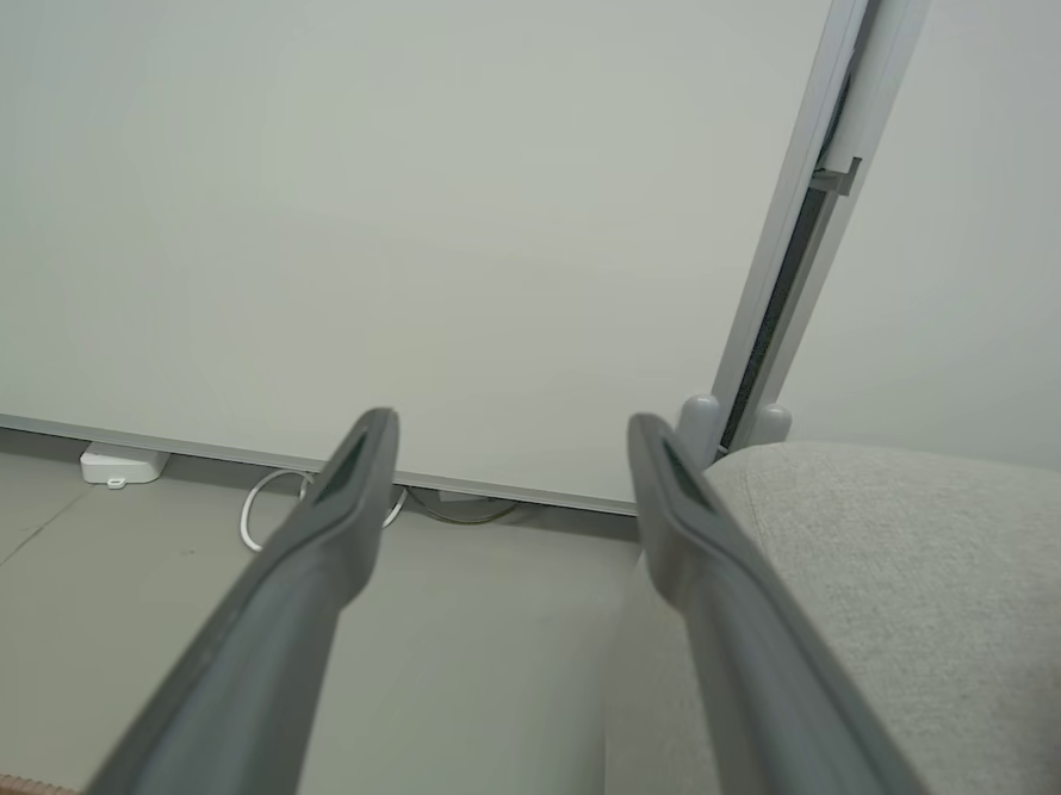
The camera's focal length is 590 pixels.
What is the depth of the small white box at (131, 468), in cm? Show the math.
Real span ≈ 10.1 cm
Edges: (80, 461), (161, 473)
Span in the image = √((161 − 80)² + (473 − 461)²) = 82 px
Distance = focal length × real span ÷ span in the image = 590 × 10.1 ÷ 82 = 72.7 cm
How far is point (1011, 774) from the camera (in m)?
0.18
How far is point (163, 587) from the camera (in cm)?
63.0
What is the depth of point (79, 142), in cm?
55.9
